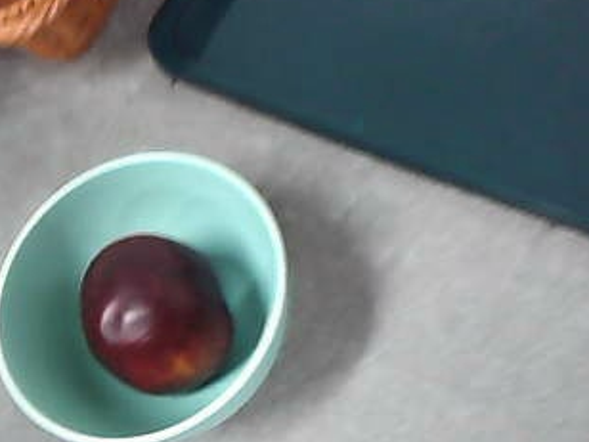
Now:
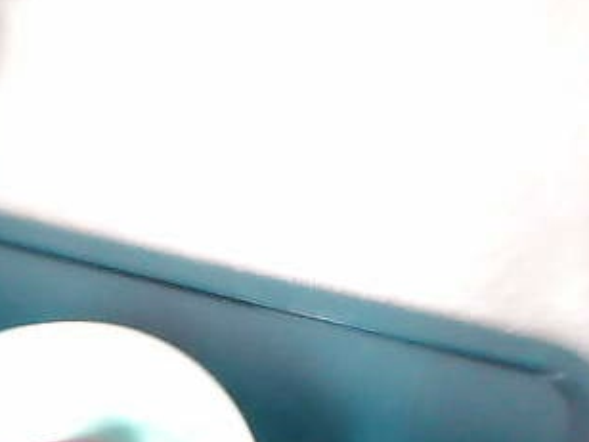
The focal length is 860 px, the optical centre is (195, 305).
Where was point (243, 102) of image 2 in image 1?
out of view
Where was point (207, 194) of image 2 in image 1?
out of view
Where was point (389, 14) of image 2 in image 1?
out of view
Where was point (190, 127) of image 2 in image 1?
out of view
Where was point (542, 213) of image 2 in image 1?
out of view
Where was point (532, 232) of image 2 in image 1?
out of view
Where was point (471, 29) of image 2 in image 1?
out of view
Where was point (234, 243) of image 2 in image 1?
out of view
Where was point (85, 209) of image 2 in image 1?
out of view
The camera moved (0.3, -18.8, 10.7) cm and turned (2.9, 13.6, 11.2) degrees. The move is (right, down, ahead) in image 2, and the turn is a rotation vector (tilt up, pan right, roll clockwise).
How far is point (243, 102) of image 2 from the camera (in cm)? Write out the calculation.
In image 1: out of view, so can't triangulate
Estimated depth ~ 34.7 cm
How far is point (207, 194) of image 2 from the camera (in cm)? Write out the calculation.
In image 1: out of view, so can't triangulate
Estimated depth ~ 33.6 cm
